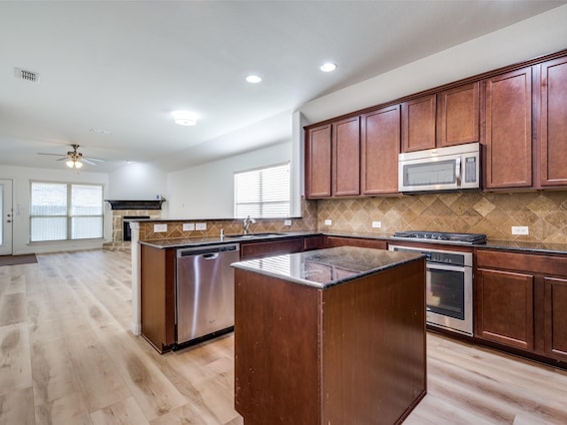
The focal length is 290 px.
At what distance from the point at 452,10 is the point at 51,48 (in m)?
3.35

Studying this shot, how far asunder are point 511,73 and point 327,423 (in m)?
3.05

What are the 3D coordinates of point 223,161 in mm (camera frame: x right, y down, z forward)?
(-1392, -1186, 6763)

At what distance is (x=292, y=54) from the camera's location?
2757 millimetres

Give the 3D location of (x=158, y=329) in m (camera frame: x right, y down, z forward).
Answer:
(-1.08, 1.01, 2.54)

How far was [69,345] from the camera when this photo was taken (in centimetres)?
264

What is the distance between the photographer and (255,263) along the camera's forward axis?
5.05 feet

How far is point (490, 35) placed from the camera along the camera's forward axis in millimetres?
2420

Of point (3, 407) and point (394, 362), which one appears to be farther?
point (3, 407)

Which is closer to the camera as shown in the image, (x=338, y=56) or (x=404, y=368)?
(x=404, y=368)

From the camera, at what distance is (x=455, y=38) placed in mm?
2488

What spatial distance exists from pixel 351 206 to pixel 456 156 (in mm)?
1568

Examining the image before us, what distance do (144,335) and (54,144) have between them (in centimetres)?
539

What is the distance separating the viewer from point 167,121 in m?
4.74

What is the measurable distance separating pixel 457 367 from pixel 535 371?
0.54 metres

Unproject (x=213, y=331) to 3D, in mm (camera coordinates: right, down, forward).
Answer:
(-657, 1113, 2740)

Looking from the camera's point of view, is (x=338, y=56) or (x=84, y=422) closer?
(x=84, y=422)

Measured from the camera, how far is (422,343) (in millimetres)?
1774

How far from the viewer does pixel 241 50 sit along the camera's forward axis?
2698 millimetres

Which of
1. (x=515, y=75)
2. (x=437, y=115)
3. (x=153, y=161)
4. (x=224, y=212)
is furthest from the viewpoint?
(x=153, y=161)

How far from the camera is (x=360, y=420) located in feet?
4.29

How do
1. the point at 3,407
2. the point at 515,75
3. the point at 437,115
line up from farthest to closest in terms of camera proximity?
the point at 437,115, the point at 515,75, the point at 3,407

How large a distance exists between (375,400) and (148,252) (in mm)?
2179
